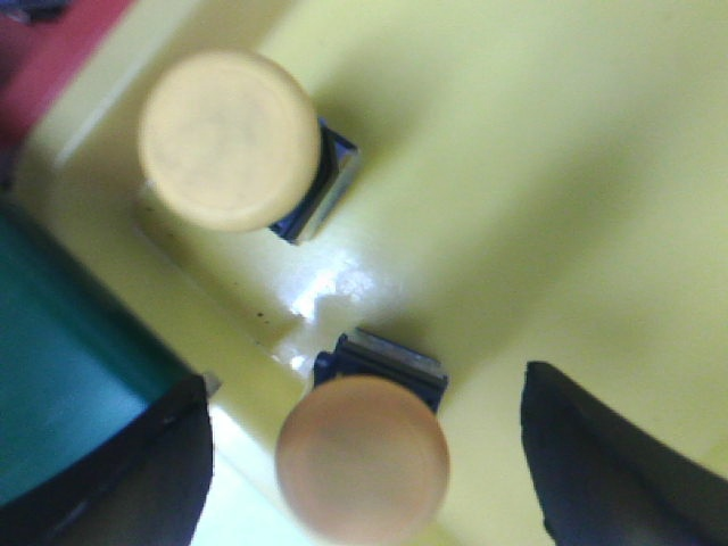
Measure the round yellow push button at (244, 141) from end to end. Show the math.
Real size: about 3.9 cm
Edges: (139, 141), (320, 141)
Apparent size = 320 - 139 = 181 px
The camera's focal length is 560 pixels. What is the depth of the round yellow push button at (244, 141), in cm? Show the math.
Distance = focal length * real size / apparent size = 560 * 3.9 / 181 = 12.1 cm
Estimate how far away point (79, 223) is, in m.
0.178
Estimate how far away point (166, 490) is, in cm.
9.1
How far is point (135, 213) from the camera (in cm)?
20.1
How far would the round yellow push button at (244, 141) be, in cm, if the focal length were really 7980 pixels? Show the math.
Distance = focal length * real size / apparent size = 7980 * 3.9 / 181 = 171.9 cm
